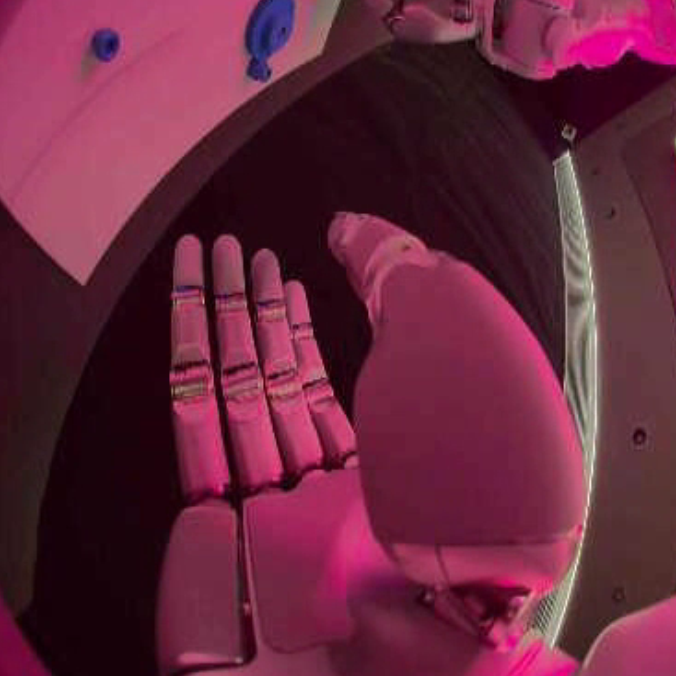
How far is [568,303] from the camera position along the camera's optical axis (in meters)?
1.193

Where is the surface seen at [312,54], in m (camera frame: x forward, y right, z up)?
(0.267, -0.048, 0.323)

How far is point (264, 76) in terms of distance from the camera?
199 millimetres

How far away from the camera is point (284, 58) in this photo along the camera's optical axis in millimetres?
227

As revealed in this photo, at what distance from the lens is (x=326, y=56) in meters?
0.320

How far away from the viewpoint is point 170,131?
162mm

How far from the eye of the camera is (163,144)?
163 millimetres

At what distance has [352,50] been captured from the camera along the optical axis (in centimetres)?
37.1

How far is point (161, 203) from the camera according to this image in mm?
219

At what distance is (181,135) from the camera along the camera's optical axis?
178mm
